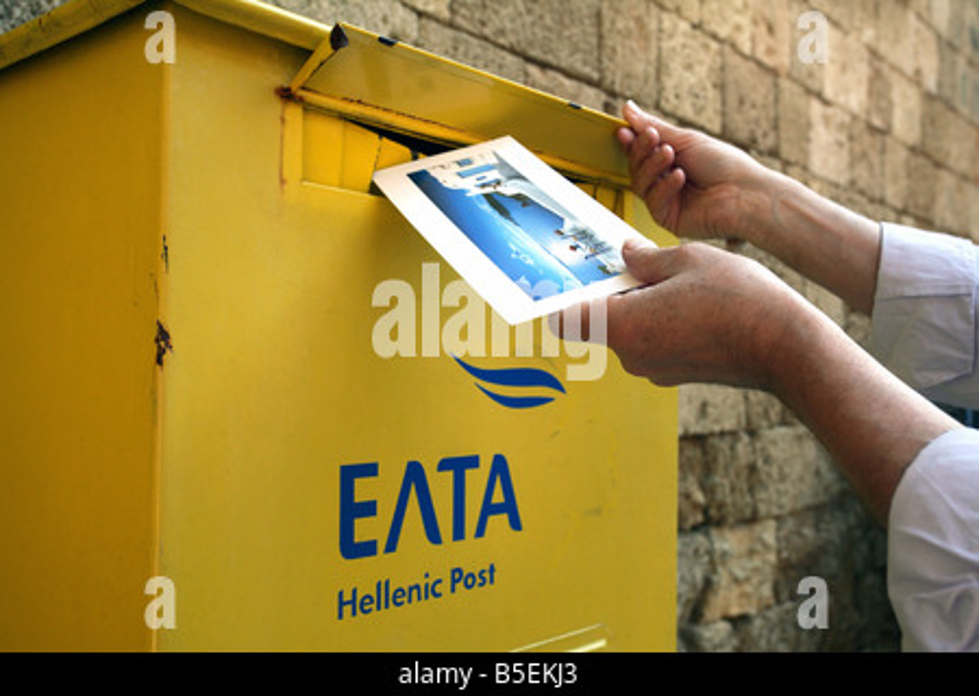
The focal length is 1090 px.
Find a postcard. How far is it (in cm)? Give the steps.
Pixel: (512, 227)
Edges: (381, 170), (636, 286)
Span in the image = √((636 - 381)² + (286 - 170)²) = 280 px
Actual span ≈ 17.1 cm
Distance = focal length × actual span / span in the image = 1090 × 17.1 / 280 = 66.6 cm
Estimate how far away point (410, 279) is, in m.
0.67
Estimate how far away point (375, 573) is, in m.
0.65
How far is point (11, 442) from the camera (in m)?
0.68
